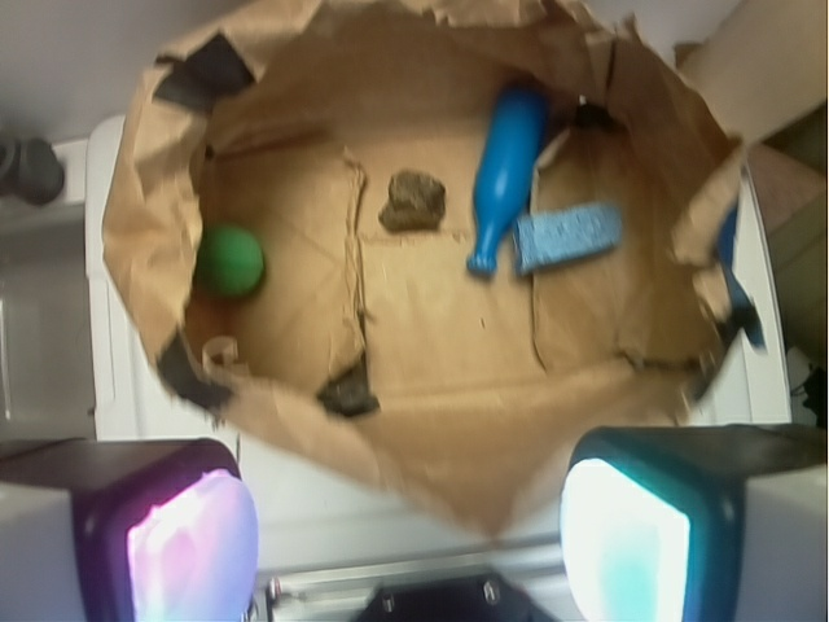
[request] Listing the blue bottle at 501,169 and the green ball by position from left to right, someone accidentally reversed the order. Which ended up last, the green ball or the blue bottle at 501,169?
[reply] the green ball
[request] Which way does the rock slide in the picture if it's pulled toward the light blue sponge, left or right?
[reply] right
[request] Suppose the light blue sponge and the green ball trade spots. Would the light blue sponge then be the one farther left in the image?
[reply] yes
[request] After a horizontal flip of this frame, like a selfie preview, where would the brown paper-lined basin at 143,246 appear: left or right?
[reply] right
